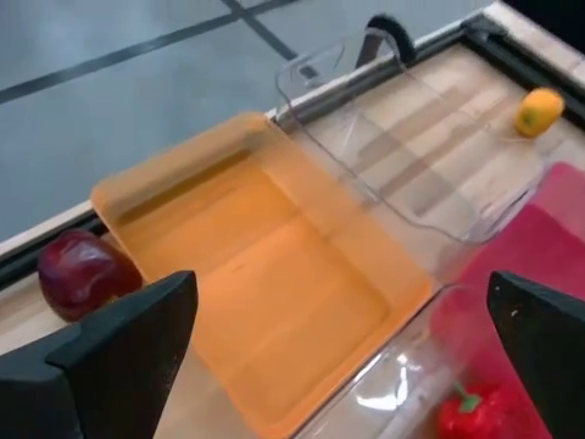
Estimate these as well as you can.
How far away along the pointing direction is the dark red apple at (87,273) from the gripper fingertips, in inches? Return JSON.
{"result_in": 6.7}
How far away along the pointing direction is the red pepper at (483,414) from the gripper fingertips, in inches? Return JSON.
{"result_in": 5.1}
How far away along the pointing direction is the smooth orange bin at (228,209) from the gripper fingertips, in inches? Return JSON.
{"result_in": 11.9}
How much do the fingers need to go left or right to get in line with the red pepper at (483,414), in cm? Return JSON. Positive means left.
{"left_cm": -11.8}
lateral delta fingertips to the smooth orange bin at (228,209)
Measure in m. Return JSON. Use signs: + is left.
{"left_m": 0.098}
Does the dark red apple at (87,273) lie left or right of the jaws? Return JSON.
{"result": "left"}
